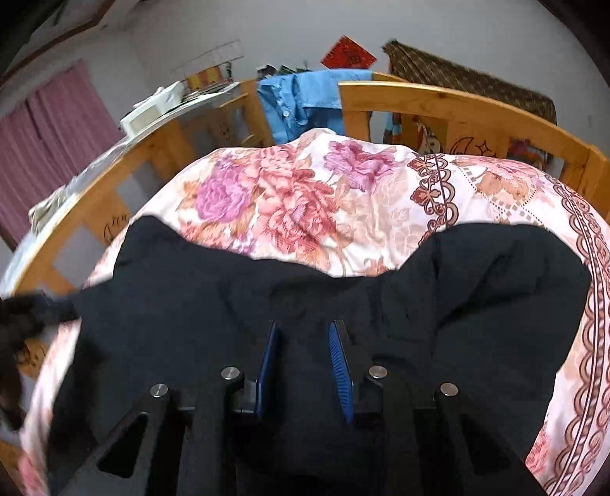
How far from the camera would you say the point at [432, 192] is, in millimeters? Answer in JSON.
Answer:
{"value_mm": 220}
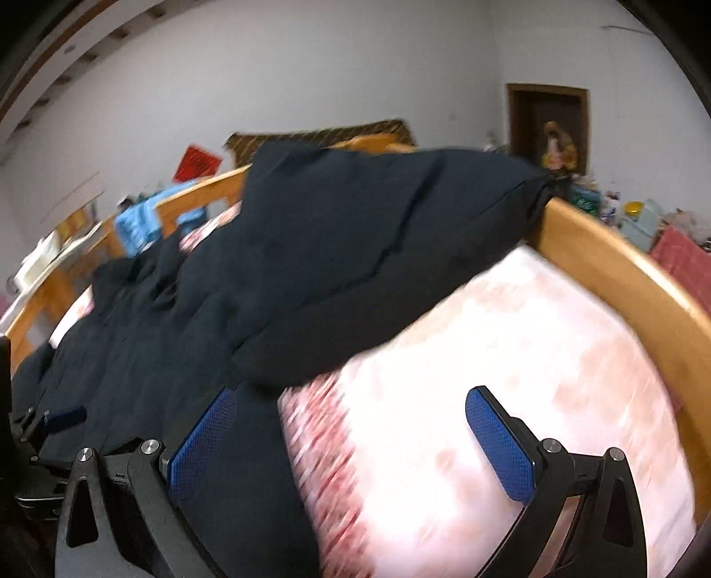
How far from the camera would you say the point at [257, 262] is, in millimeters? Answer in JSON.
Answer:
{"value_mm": 200}
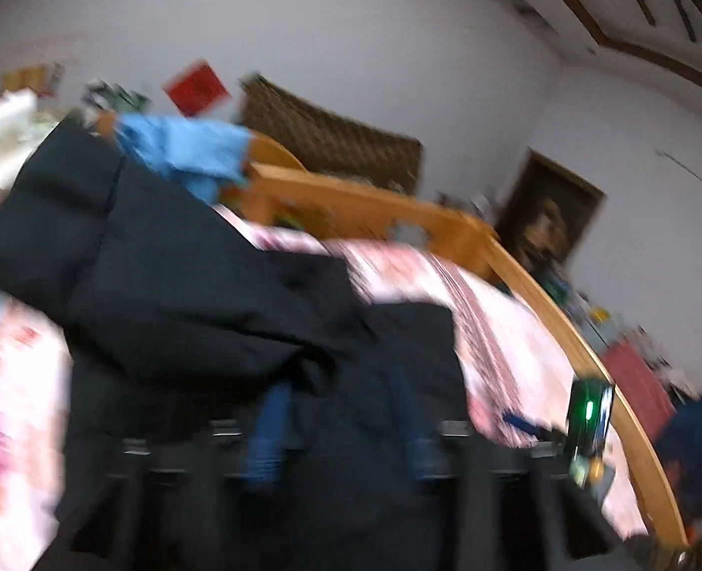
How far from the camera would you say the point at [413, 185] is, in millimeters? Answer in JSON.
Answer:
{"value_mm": 2404}
